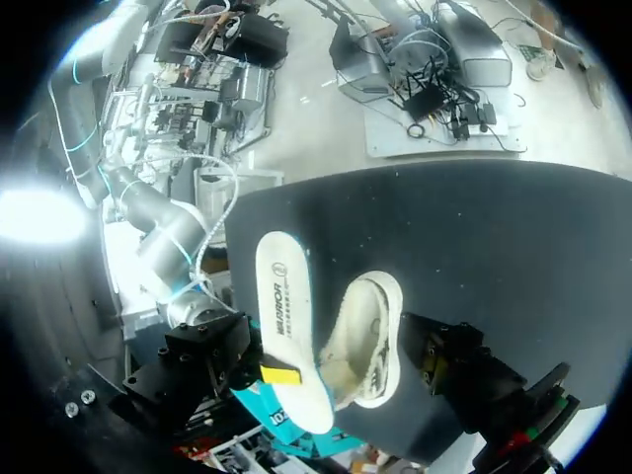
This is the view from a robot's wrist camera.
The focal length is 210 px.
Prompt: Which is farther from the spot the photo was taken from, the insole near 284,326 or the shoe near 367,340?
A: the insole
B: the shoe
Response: B

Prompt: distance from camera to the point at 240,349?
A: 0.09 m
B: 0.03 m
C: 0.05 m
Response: A

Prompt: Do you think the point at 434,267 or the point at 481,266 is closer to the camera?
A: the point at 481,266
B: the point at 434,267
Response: A

